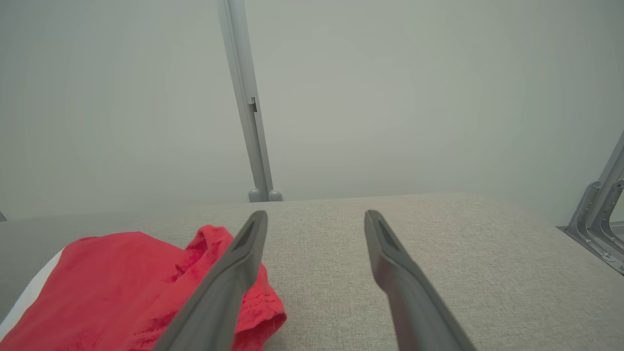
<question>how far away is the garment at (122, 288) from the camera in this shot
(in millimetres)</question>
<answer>Depth: 214 millimetres.</answer>
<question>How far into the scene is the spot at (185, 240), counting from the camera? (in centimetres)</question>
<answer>Its depth is about 32 centimetres.</answer>
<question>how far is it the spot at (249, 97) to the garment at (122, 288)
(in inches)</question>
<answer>approx 20 inches</answer>
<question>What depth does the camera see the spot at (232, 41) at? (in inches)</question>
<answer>Its depth is about 22 inches.</answer>
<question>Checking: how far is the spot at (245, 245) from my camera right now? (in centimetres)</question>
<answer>8 centimetres.</answer>
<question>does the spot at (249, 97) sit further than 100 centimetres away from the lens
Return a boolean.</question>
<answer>False</answer>
